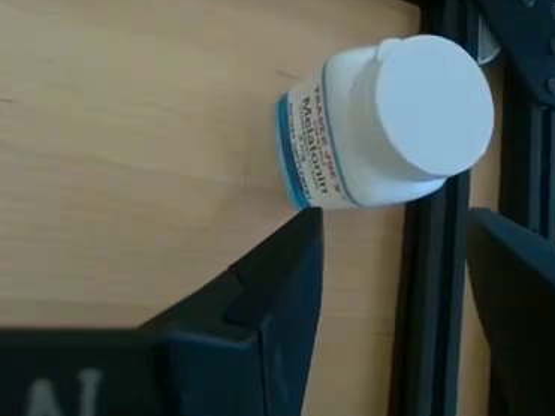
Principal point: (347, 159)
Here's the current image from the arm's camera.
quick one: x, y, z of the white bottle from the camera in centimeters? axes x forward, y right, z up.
(12.4, 0.9, 0.9)
